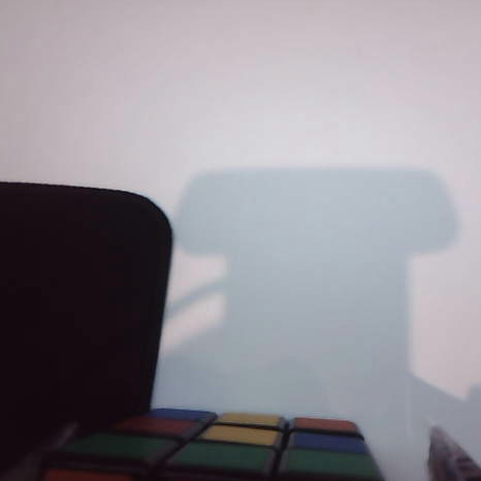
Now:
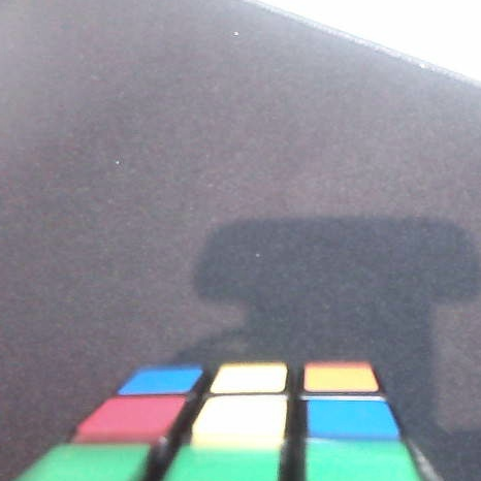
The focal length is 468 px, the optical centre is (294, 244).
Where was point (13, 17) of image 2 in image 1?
out of view
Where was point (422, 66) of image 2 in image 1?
out of view
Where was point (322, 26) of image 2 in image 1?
out of view
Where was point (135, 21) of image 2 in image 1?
out of view
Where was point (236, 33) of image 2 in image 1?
out of view
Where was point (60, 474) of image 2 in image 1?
on the gripper
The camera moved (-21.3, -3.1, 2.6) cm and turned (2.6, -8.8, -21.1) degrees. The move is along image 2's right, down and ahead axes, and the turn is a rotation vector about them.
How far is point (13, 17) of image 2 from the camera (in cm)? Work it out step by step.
Match in image 1: out of view, so can't triangulate
Estimated depth ~ 17.5 cm
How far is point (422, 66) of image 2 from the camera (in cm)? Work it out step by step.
Match in image 1: out of view, so can't triangulate
Estimated depth ~ 15.5 cm
